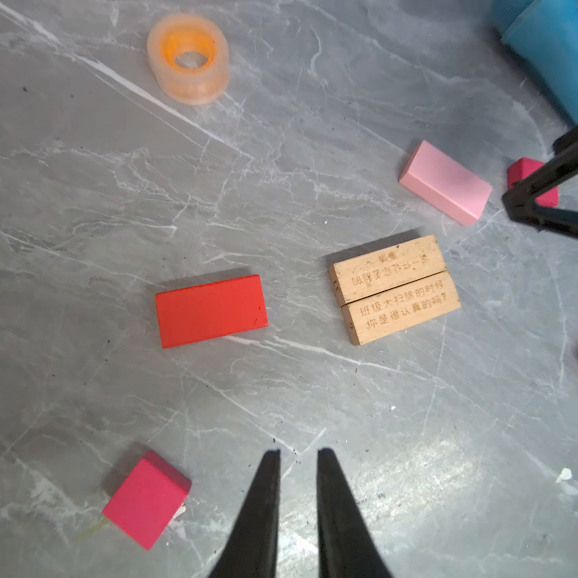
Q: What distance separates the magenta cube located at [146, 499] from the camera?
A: The depth is 165 mm.
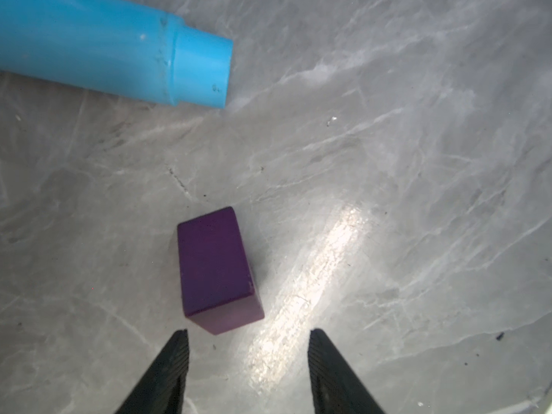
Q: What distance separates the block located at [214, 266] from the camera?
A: The depth is 109 mm.
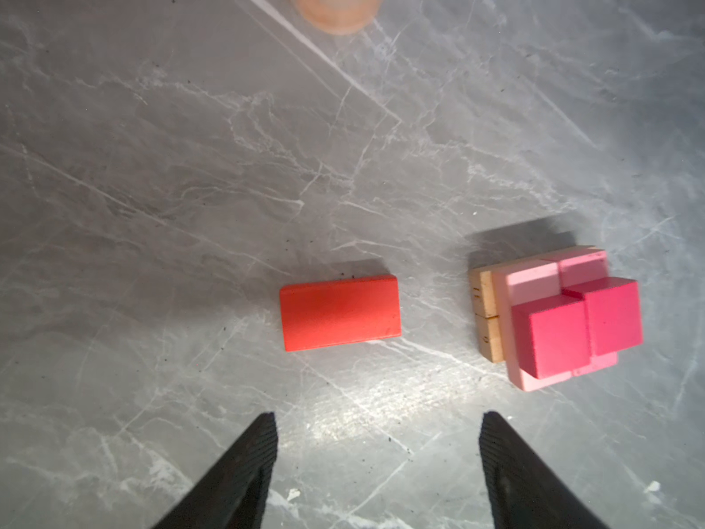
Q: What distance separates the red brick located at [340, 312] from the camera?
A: The depth is 152 mm.
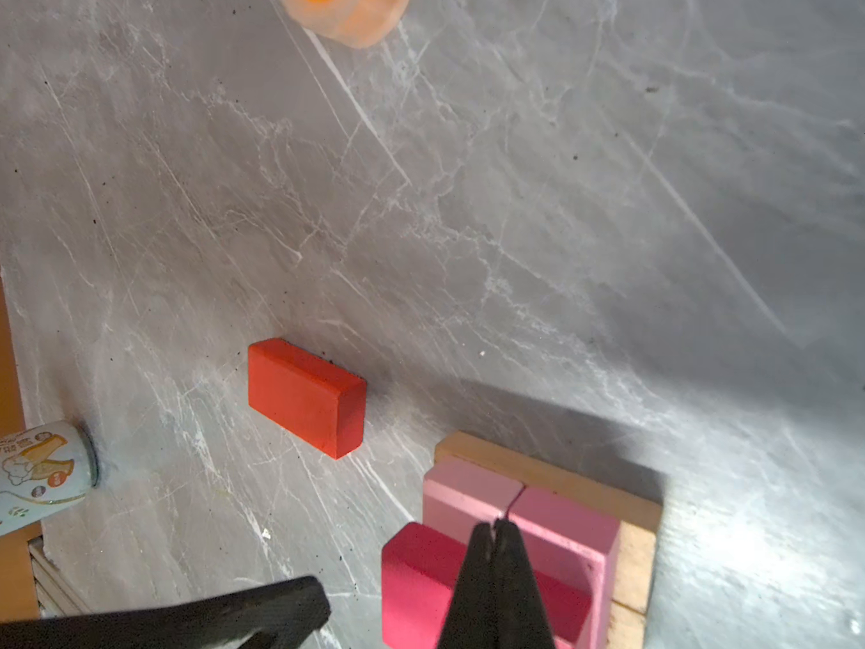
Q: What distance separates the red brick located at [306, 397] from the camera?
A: The depth is 182 mm.
